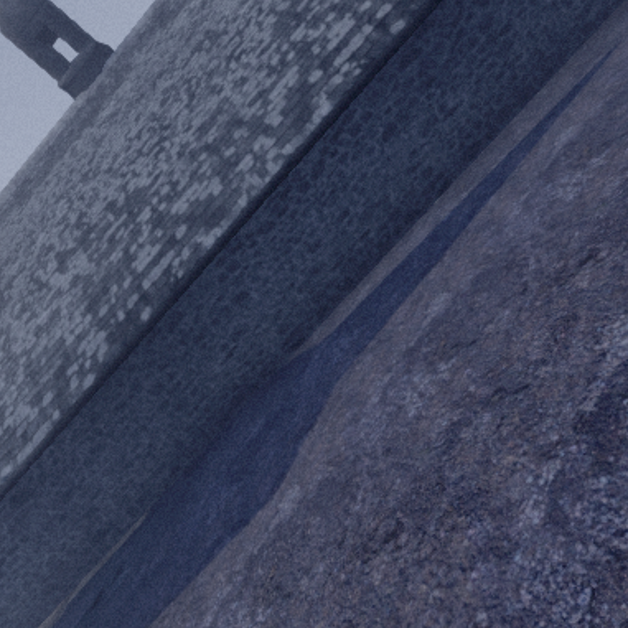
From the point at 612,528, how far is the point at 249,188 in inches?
352

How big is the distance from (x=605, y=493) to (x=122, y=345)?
395 inches

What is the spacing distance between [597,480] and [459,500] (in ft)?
4.18

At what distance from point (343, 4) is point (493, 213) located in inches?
244

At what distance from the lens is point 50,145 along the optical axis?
16.2 m

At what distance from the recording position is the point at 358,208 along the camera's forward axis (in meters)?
11.0

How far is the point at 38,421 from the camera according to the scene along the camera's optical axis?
1250 cm

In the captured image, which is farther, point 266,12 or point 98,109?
point 98,109

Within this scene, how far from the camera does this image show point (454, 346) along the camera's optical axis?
21.1 feet

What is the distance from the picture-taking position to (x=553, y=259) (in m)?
5.91

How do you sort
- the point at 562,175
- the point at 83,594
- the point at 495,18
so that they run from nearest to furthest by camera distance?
the point at 562,175 → the point at 495,18 → the point at 83,594

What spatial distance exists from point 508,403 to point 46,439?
35.3 ft

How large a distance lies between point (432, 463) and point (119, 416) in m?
8.93

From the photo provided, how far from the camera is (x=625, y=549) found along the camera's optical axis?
10.9 ft

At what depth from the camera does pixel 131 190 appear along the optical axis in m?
13.2

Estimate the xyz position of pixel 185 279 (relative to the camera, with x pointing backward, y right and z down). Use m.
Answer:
(-11.13, -2.71, -0.79)

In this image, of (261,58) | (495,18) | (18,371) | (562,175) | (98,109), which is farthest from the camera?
(98,109)

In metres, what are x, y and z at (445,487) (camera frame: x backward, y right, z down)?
(-4.97, 1.18, 1.51)

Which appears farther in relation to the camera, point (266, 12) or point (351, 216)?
point (266, 12)

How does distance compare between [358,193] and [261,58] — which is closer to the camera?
[358,193]

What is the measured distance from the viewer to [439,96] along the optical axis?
33.7ft

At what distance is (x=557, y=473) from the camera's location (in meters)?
4.05

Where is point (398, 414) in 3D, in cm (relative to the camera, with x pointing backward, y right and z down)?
(-648, 100, 115)
